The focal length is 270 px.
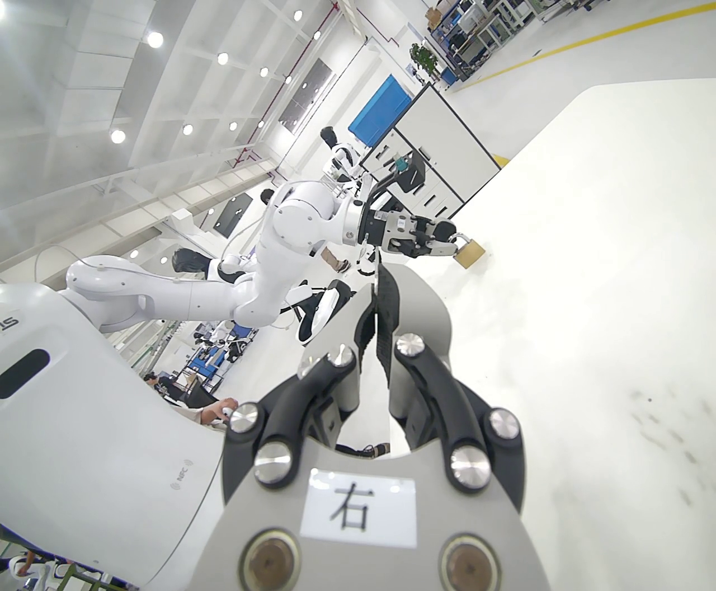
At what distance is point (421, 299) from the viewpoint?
11.2 centimetres

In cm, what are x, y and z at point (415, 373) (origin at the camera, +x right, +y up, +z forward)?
(2.0, -3.2, 9.1)

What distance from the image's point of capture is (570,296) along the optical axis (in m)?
0.27

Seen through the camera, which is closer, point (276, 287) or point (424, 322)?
point (424, 322)

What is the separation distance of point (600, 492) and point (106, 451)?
502mm

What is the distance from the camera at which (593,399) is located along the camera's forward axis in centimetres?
20.2

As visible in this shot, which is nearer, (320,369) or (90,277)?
(320,369)

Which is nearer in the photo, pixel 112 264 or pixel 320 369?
pixel 320 369

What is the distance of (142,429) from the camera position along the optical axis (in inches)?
13.56

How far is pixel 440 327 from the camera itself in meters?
0.11

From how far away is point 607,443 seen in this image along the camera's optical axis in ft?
0.58

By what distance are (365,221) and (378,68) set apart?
7444 millimetres

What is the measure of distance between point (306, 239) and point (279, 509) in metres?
0.44

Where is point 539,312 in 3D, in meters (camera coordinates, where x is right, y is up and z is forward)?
(0.206, -0.037, 0.294)

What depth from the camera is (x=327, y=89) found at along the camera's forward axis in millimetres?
6239

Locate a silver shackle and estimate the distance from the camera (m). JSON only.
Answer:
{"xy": [470, 253], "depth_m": 0.452}

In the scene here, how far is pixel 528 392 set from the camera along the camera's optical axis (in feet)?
0.82

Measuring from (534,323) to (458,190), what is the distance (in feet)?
6.56
